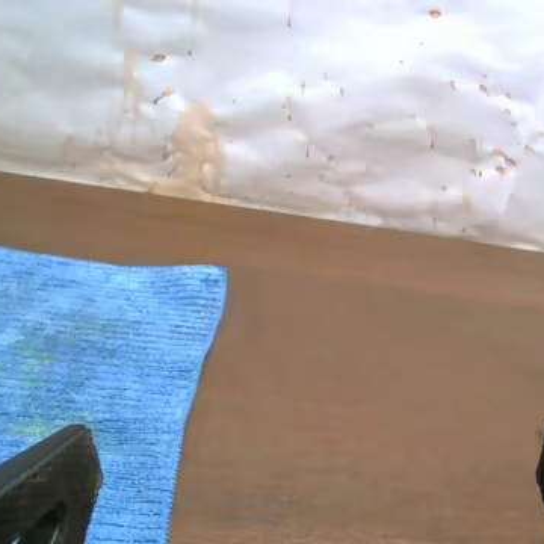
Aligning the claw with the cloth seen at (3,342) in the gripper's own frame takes 22.8 centimetres to the left and 12.4 centimetres down.
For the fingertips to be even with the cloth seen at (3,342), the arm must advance 20.2 centimetres.
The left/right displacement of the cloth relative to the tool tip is 22.8 centimetres to the left.
